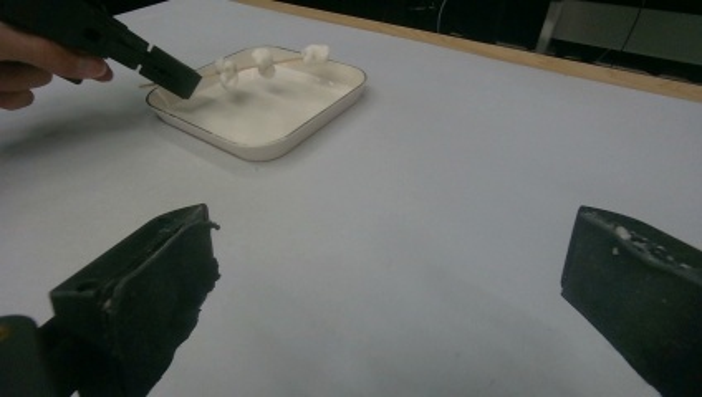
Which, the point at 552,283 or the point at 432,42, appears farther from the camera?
the point at 432,42

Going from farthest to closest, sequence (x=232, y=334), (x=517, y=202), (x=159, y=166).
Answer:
(x=159, y=166) > (x=517, y=202) > (x=232, y=334)

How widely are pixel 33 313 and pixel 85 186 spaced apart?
0.326 feet

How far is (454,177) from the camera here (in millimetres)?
244

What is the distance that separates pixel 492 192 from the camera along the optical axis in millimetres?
232

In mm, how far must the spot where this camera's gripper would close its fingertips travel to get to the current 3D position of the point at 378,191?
123

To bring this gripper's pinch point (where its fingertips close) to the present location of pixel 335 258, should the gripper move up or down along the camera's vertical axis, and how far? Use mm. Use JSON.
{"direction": "down", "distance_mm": 26}

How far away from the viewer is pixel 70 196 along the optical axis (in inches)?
9.30

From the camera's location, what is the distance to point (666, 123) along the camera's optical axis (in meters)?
0.289

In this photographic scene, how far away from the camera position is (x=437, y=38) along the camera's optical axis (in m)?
0.492

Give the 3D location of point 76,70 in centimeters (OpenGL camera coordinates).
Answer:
(-18.4, 8.6, -24.0)

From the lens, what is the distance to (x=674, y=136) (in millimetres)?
274

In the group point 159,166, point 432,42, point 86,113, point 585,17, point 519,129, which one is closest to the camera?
point 159,166

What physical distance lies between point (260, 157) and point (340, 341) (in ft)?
0.476

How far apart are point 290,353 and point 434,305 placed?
0.070 meters

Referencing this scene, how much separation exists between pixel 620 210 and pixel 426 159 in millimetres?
122

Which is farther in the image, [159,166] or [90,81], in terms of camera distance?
[90,81]

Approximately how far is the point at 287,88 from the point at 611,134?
0.277 metres

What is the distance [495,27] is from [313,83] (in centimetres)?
163.3

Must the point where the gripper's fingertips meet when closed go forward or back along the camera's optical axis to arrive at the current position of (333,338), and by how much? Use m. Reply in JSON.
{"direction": "forward", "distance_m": 0.050}

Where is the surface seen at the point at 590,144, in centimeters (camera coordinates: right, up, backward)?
(18.0, 4.0, -26.8)

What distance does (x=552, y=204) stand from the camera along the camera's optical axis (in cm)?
22.3

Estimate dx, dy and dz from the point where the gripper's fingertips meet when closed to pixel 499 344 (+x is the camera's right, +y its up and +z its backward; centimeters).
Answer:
(5.7, -5.8, -4.6)

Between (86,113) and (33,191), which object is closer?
(33,191)

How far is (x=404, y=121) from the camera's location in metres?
0.297

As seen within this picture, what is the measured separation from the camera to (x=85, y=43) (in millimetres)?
233

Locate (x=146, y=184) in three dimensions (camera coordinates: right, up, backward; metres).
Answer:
(-0.138, 0.009, -0.243)
